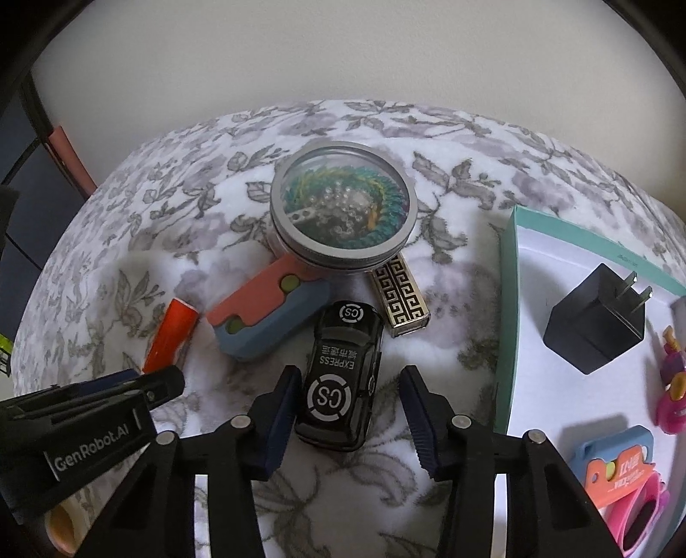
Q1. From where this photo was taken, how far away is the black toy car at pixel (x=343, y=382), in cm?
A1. 10

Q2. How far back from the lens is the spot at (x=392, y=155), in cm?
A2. 21

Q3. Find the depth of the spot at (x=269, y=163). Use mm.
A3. 226

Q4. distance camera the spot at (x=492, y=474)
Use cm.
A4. 5

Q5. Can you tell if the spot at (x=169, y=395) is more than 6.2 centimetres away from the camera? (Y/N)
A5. Y.

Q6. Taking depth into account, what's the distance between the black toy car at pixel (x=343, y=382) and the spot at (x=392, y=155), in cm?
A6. 20

